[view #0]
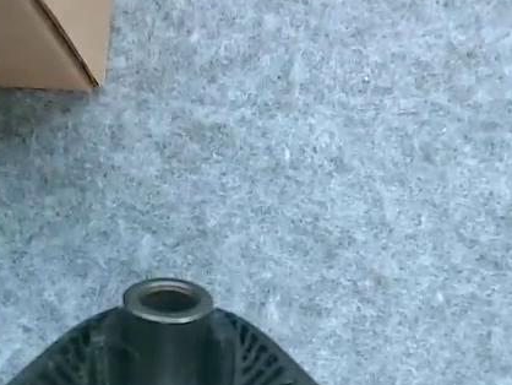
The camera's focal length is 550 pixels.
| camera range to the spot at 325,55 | 0.182 m |
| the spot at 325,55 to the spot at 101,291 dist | 0.103 m |
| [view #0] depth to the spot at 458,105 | 0.179 m |
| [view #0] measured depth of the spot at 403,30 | 0.182 m |
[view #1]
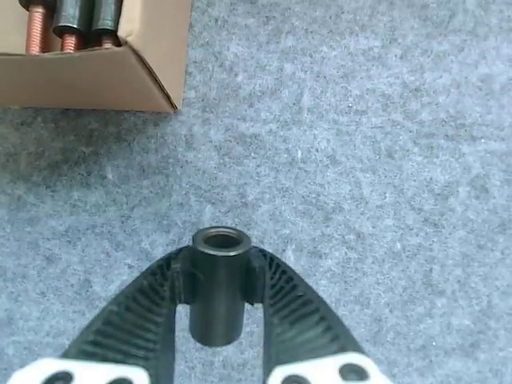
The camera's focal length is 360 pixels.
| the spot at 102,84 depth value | 0.147 m |
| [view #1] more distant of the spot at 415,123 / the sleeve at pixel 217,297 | The spot at 415,123 |
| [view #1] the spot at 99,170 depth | 0.181 m |
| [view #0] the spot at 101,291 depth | 0.169 m |
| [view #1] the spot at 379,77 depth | 0.178 m |
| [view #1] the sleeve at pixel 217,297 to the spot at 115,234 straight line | 0.087 m |
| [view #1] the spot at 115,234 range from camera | 0.176 m |
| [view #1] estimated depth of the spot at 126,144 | 0.182 m |
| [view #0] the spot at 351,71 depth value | 0.181 m |
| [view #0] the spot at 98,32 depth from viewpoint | 0.172 m |
